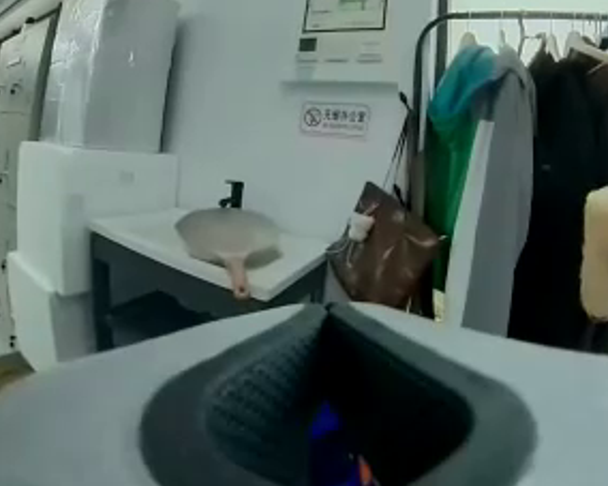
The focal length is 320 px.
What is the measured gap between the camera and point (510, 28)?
67.0 cm

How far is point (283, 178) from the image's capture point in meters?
1.145

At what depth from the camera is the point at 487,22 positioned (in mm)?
692

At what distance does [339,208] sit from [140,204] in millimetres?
776

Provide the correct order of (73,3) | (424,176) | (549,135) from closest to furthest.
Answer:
(549,135) < (424,176) < (73,3)

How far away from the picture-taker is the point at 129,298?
1.192 meters

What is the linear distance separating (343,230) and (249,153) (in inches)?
18.26

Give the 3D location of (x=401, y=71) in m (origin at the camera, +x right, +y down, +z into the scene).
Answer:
(0.297, -0.509, 0.850)

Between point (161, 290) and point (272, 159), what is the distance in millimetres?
582

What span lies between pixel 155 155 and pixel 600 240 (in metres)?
1.365

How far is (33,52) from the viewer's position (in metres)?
1.121

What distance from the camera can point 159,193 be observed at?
50.66 inches

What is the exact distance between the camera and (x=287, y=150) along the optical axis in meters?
1.116

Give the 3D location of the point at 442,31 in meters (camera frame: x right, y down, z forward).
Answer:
(0.465, -0.685, 0.854)

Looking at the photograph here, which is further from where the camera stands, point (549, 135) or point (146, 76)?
point (146, 76)

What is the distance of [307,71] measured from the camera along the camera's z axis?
0.979 m

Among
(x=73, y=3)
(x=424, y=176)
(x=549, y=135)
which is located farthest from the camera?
(x=73, y=3)

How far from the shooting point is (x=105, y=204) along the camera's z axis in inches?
42.49

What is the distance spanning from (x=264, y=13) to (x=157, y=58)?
0.495 meters

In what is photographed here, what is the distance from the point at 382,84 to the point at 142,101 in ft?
3.105

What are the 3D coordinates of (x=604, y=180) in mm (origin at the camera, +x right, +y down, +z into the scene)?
(626, -88, 513)
